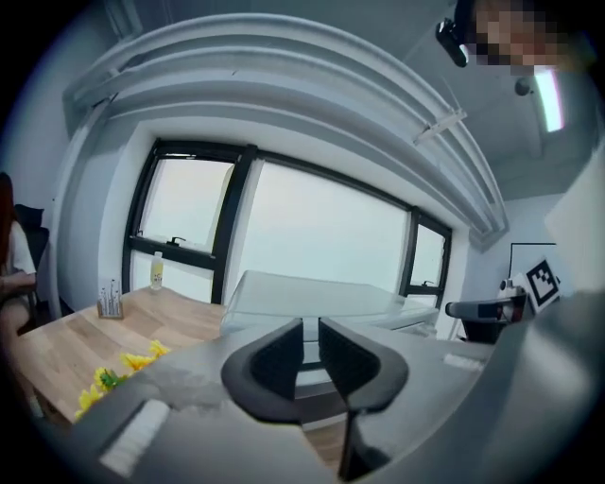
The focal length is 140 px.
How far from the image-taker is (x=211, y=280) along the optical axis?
2.914 ft

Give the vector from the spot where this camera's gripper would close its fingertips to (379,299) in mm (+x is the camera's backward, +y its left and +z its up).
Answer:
(-174, -161, -70)

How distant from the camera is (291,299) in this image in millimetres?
196

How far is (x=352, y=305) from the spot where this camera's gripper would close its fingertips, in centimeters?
13.3

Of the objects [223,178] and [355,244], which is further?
[355,244]

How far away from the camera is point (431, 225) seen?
1.33 meters

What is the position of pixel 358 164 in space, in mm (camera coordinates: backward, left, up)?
(-928, -403, 581)

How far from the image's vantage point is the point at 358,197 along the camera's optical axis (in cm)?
117.9

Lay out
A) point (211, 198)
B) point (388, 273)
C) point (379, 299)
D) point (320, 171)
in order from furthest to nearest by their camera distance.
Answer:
point (388, 273)
point (320, 171)
point (211, 198)
point (379, 299)

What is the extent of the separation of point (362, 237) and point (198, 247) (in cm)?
132.2

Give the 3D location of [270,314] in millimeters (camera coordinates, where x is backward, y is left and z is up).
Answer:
(-143, 36, -76)

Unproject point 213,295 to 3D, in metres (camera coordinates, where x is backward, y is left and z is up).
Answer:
(-0.860, 0.628, -0.358)

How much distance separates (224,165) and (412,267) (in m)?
1.95

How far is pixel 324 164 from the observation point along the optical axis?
1.04 metres

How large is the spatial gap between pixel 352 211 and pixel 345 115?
2.408 ft

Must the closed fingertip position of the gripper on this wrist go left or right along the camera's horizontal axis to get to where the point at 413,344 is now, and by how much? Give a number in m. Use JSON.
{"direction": "right", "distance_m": 0.046}

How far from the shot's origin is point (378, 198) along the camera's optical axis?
3.983 feet

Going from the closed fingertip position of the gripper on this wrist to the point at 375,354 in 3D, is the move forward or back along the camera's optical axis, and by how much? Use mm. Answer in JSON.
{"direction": "back", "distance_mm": 56}

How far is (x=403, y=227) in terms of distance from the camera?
1.30 meters

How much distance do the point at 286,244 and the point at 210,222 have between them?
59.8 cm

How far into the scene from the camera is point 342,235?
45.14 inches

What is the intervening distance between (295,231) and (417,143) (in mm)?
1120

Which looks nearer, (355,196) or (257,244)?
(257,244)

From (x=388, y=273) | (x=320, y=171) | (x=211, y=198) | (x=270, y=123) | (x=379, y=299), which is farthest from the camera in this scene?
(x=388, y=273)

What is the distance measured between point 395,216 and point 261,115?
1423 mm

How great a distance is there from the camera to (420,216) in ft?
4.20
